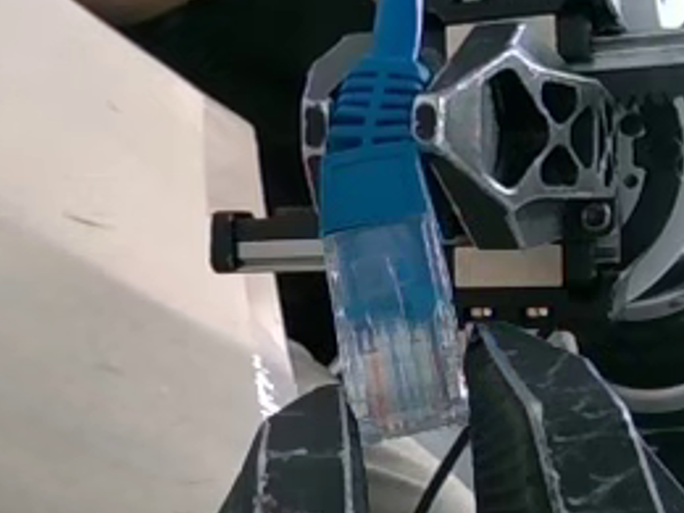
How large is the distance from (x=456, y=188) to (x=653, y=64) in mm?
43

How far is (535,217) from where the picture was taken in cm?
15.7

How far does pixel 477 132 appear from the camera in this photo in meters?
0.141

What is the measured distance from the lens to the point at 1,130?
0.448 metres

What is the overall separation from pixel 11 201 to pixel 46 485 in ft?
0.511

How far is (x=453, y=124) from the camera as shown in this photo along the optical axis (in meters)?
0.133

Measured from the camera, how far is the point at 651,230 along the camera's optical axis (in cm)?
18.8

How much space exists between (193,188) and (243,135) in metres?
0.152

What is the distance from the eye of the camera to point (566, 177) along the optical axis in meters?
0.159

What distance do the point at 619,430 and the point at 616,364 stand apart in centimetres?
26.6

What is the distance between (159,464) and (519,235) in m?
0.201

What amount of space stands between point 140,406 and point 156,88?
33.6 cm

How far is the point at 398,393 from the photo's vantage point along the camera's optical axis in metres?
0.097

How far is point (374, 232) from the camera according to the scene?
105 mm

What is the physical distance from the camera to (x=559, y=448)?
0.244ft

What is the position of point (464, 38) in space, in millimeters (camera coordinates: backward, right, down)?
(-171, 20, -35)

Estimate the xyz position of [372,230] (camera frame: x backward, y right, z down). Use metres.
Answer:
(-0.105, 0.003, -0.003)

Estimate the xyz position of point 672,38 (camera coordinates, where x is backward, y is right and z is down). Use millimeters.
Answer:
(-164, 51, -33)
